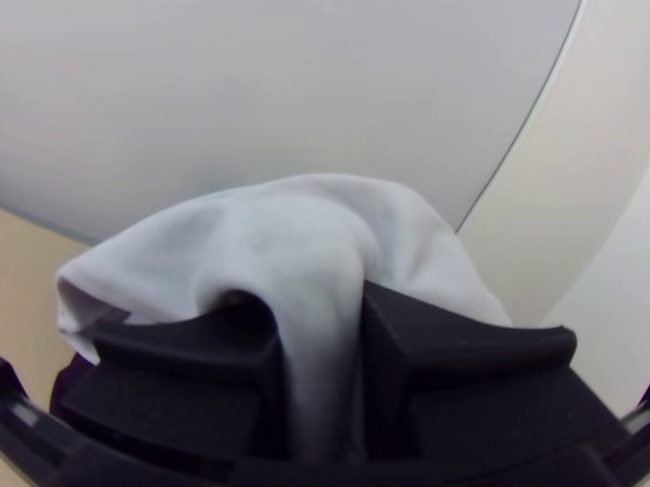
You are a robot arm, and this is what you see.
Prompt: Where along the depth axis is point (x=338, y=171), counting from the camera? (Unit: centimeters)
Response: approximately 42.8 centimeters

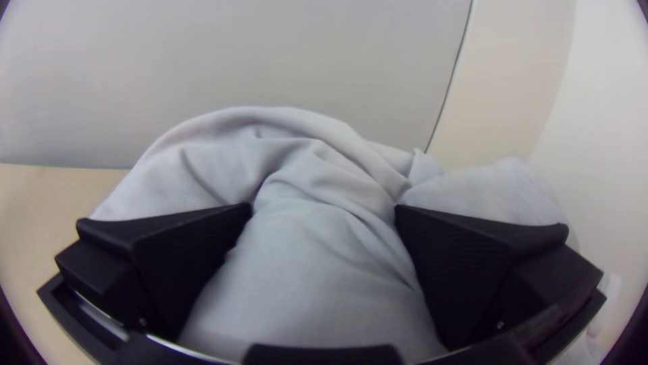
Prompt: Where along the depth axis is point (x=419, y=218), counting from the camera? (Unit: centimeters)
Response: approximately 8.0 centimeters

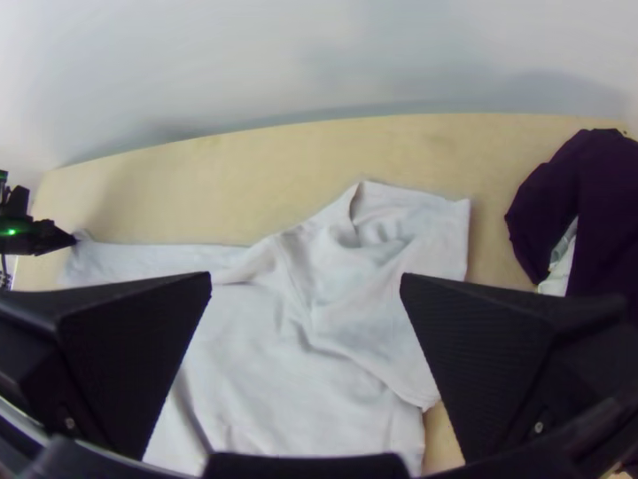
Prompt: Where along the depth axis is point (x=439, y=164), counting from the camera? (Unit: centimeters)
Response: approximately 29.4 centimeters

